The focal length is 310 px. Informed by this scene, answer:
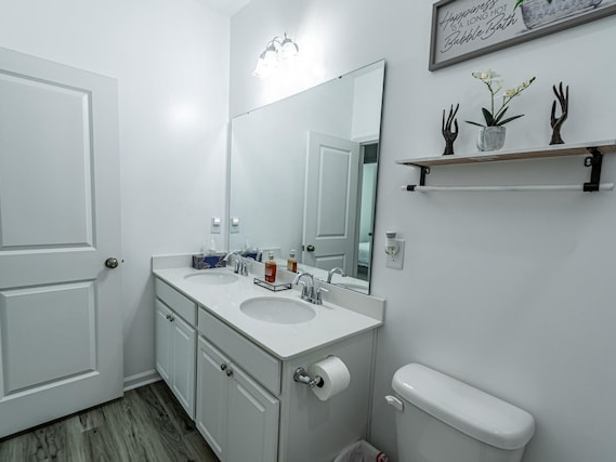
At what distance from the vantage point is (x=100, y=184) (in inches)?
70.3

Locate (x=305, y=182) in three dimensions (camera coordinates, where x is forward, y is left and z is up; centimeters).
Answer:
(185, 1, 29)

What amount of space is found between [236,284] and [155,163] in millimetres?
1008

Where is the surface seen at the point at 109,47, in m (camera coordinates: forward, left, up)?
(1.87, 1.22, 1.13)

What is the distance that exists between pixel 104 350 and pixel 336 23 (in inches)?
91.2

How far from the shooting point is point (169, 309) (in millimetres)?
1910

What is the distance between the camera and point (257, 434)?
117 cm

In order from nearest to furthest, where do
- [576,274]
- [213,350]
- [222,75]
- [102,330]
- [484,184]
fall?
1. [576,274]
2. [484,184]
3. [213,350]
4. [102,330]
5. [222,75]

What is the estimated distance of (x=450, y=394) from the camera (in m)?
1.05

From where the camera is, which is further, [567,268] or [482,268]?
[482,268]

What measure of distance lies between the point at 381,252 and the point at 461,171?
475mm

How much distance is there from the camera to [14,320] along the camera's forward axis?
1.61 meters

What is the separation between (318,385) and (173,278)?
1.27 metres

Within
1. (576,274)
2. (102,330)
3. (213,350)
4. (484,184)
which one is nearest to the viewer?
(576,274)

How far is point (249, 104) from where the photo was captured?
219cm

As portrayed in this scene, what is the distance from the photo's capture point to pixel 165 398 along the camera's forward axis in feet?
6.62

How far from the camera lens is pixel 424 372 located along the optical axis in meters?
1.17

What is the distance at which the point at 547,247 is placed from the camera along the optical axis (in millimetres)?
955

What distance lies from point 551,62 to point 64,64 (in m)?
2.25

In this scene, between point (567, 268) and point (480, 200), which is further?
point (480, 200)

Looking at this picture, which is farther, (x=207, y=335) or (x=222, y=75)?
(x=222, y=75)

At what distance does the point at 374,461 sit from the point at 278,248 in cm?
125

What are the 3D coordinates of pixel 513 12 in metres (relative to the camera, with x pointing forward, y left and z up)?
(1.01, -0.68, 0.72)
